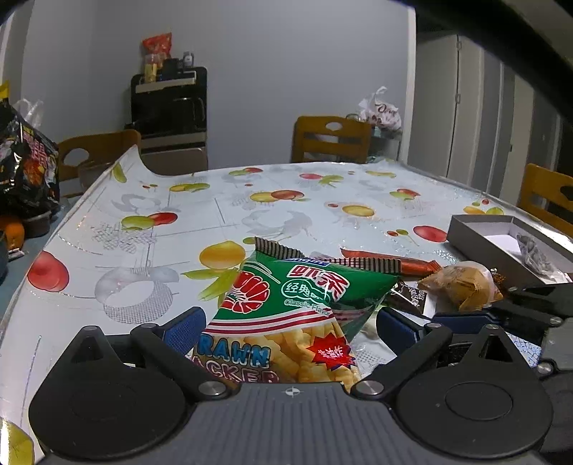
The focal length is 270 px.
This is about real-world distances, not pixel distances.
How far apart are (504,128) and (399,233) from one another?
3258 millimetres

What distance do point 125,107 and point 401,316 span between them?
1.56m

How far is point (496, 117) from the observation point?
1.85 m

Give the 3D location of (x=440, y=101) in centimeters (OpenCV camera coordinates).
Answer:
(145.1, -141.6, 208.8)

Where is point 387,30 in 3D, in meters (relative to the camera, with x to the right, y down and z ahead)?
(0.623, -1.423, 1.276)

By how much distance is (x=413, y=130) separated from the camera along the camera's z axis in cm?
248.8

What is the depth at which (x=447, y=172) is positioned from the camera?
2.29m

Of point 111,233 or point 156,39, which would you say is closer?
point 111,233

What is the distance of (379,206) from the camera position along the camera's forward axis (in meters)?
0.46

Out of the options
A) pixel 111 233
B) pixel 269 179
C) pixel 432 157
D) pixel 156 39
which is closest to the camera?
pixel 111 233

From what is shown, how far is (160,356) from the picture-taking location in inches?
2.88

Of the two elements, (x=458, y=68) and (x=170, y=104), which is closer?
(x=170, y=104)

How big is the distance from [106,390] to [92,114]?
161.6 centimetres

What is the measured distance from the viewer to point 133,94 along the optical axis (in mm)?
1015

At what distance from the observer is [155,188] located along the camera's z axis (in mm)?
510

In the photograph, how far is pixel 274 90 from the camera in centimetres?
130.8

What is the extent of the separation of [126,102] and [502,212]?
1.64 metres
